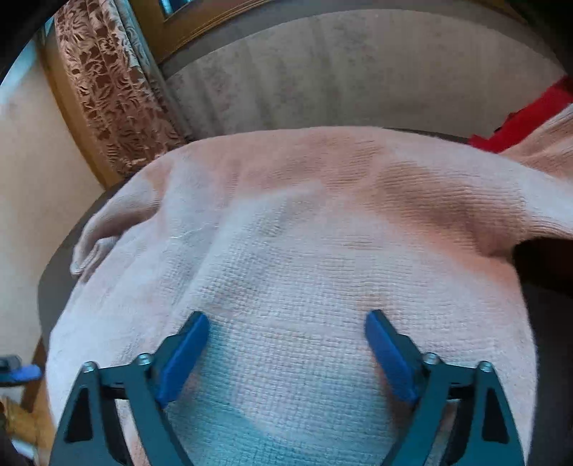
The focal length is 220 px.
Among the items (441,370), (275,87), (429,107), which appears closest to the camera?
(441,370)

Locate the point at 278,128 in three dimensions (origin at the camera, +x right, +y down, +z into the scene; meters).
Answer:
(-0.015, -0.290, 0.491)

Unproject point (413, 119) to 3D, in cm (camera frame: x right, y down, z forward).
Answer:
(27.4, -26.6, 35.3)

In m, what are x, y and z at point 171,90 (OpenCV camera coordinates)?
(-0.320, -0.440, 0.448)

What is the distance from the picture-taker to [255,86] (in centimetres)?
41.5

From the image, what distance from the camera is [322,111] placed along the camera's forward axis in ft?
1.391

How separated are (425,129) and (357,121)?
0.157 metres

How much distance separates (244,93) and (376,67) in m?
0.311

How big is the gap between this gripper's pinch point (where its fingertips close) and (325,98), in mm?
454

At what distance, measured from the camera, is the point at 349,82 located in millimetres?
350

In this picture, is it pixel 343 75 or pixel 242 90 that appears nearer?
pixel 343 75

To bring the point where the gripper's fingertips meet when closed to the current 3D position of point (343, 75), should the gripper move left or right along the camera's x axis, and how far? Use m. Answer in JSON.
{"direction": "right", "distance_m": 0.120}

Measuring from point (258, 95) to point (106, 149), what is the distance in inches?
21.56

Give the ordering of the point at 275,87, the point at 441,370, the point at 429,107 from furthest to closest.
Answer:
the point at 275,87 → the point at 429,107 → the point at 441,370

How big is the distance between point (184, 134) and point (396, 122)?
55.5cm

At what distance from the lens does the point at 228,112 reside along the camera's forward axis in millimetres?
486

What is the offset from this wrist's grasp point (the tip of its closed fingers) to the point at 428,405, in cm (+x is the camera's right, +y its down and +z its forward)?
(3.8, 0.7, -9.1)

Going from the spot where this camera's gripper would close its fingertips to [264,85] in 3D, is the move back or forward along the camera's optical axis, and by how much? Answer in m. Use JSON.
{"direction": "forward", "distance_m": 0.280}

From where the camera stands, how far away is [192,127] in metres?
0.546

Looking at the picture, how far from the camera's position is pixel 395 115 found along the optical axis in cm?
36.6

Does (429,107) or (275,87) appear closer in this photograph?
(429,107)

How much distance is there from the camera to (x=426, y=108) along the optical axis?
31.9cm

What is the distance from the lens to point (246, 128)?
0.512m

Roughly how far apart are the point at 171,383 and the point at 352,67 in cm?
51.5

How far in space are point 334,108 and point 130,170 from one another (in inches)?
25.46

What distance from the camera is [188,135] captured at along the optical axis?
0.550 m

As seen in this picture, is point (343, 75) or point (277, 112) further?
point (277, 112)
